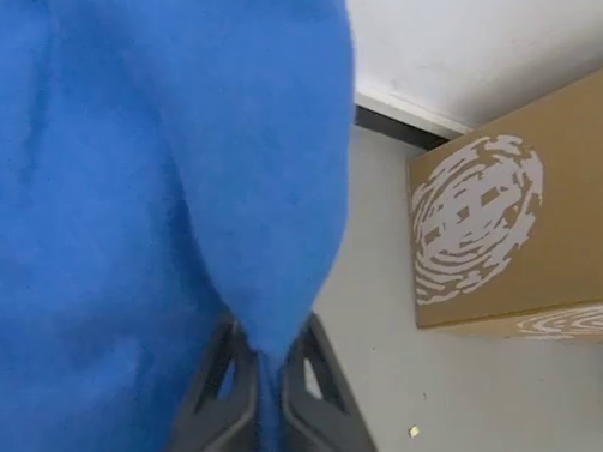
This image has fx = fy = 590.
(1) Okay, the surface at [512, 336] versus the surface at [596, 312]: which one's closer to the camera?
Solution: the surface at [596, 312]
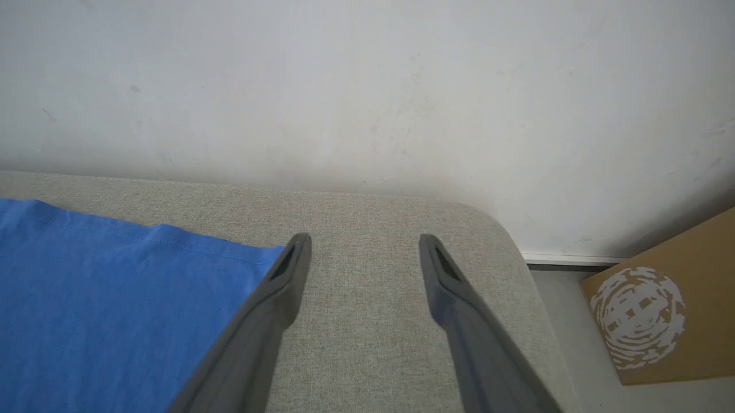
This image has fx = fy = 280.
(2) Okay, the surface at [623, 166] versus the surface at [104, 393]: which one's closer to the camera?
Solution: the surface at [104, 393]
